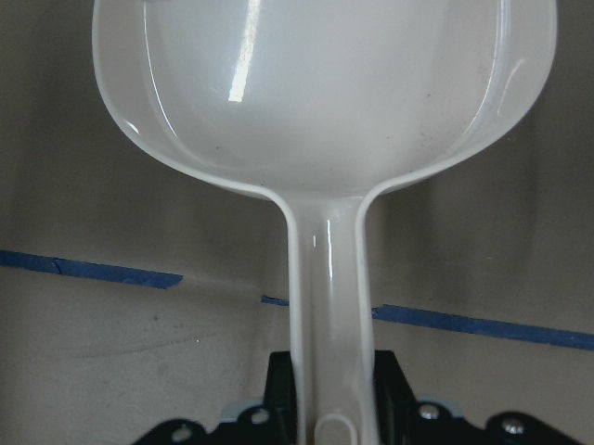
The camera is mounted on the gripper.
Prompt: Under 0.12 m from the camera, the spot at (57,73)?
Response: No.

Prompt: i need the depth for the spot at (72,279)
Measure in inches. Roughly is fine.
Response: 11 in.

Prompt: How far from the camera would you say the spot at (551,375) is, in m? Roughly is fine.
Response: Estimated at 0.26 m.

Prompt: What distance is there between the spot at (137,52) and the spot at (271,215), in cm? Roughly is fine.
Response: That's roughly 12 cm.

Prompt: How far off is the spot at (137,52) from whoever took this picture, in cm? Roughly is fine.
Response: 23 cm, roughly.

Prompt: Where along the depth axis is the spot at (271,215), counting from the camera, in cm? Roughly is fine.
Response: Looks like 27 cm.

